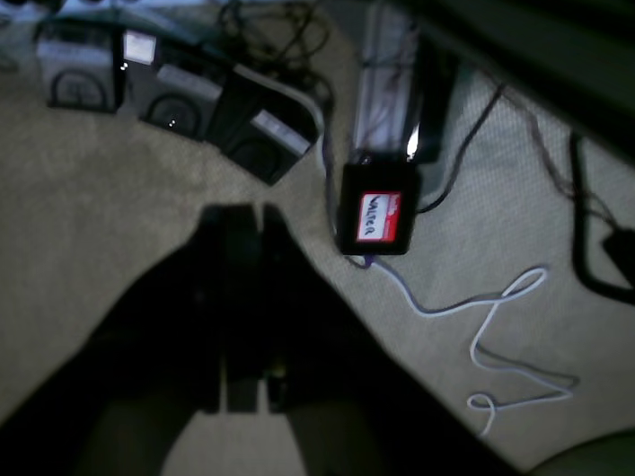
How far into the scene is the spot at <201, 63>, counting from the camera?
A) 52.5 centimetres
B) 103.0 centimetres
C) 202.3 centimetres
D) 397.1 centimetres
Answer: A) 52.5 centimetres
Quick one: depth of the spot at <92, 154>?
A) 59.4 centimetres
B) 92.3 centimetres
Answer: A) 59.4 centimetres
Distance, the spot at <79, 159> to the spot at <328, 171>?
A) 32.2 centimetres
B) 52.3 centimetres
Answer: A) 32.2 centimetres
